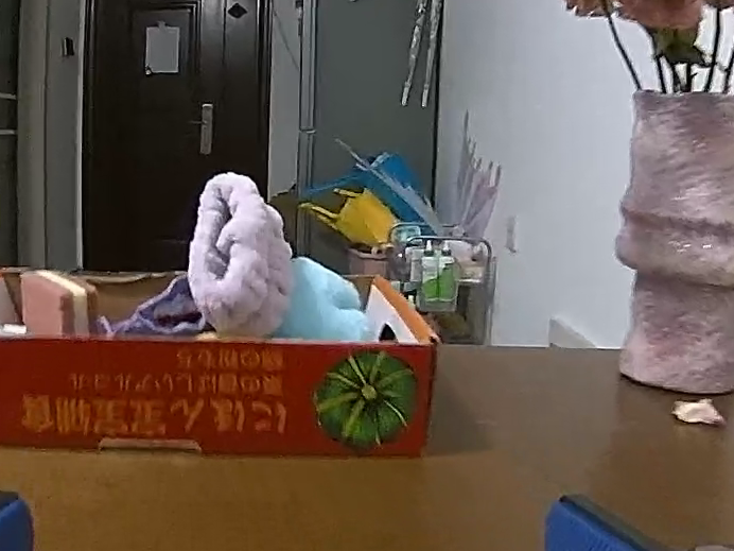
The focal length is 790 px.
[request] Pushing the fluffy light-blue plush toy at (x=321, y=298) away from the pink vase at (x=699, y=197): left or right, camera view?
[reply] left
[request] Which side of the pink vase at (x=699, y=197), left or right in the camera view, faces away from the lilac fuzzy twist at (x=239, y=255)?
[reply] right
